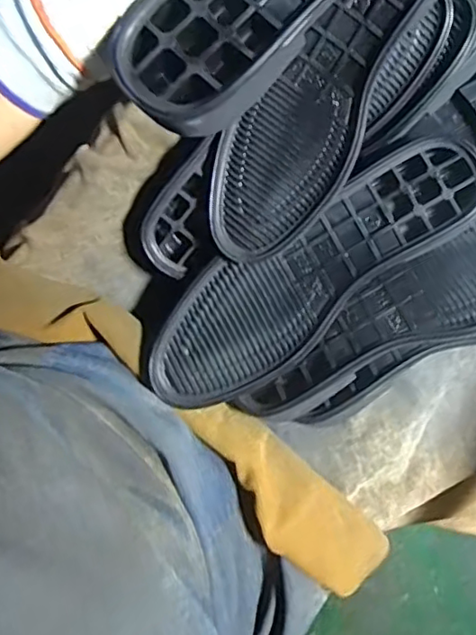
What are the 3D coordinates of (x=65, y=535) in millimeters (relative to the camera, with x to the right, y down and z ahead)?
(-65, 81, 252)

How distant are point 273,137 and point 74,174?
0.178 m

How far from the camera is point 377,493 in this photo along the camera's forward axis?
0.473m

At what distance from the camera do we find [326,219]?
416 millimetres

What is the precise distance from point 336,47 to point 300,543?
0.353 m

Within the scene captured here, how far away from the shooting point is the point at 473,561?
0.917m

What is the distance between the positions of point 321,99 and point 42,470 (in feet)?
0.930

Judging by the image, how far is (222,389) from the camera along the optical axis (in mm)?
445

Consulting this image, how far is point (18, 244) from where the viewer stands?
490mm

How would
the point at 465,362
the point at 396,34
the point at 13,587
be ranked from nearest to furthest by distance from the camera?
the point at 13,587
the point at 396,34
the point at 465,362

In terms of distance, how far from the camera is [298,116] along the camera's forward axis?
394 mm

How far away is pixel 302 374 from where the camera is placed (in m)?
0.445

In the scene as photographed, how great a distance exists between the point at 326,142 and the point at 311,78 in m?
0.047

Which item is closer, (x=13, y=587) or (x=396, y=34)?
(x=13, y=587)

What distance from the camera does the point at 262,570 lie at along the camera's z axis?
467mm

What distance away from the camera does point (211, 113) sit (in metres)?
0.274

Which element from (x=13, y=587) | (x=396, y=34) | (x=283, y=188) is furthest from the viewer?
(x=283, y=188)

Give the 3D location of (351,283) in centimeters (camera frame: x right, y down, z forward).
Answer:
(8.6, -2.7, 41.5)

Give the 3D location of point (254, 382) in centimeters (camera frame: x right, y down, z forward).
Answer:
(1.5, 4.4, 43.9)

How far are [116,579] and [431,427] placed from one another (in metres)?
0.320

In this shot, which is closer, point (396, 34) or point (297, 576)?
point (396, 34)

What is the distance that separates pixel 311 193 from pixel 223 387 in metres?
0.159

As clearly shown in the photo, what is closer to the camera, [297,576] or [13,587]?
[13,587]
